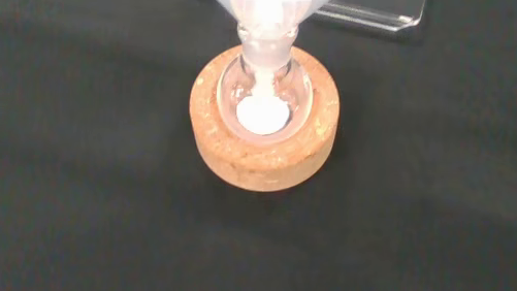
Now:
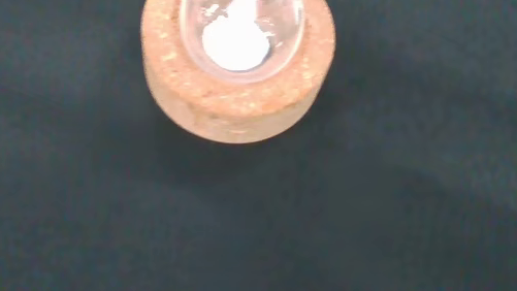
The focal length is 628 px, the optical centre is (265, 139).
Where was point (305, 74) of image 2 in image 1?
[318, 131]
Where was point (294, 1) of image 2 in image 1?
[302, 76]
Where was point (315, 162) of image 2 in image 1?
[337, 199]
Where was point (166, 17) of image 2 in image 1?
[207, 101]
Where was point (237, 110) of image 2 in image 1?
[268, 165]
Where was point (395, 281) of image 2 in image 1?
[413, 287]
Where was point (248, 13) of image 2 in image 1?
[267, 91]
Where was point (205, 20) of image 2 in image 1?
[236, 99]
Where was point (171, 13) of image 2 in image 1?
[210, 98]
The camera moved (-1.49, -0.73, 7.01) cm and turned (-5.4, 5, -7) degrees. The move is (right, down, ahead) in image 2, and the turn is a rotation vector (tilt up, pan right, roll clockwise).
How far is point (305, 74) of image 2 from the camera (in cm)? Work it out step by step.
Match in image 1: (318, 131)
Lens distortion: small
With the camera's turn undone = (318, 131) rotated by (5.4, -5, 7) degrees = (268, 75)
Disparity in x = 268 - 305 = -37 px
Pixels from centre = 268 - 265 = 3 px
Depth = (focal length * move right - pixels from centre * move ahead) / disparity = (628 * (-1.49) - 3 * 7.01) / (-37) = (-935.72 - 21.03) / (-37) = -956.75 / (-37) = 25.9 cm
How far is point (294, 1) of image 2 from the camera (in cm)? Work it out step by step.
Match in image 1: (302, 76)
Lens distortion: small
With the camera's turn undone = (302, 76) rotated by (5.4, -5, 7) degrees = (259, 17)
Disparity in x = 259 - 294 = -35 px
Pixels from centre = 259 - 265 = -6 px
Depth = (focal length * move right - pixels from centre * move ahead) / disparity = (628 * (-1.49) - (-6) * 7.01) / (-35) = (-935.72 - (-42.06)) / (-35) = -893.66 / (-35) = 25.5 cm
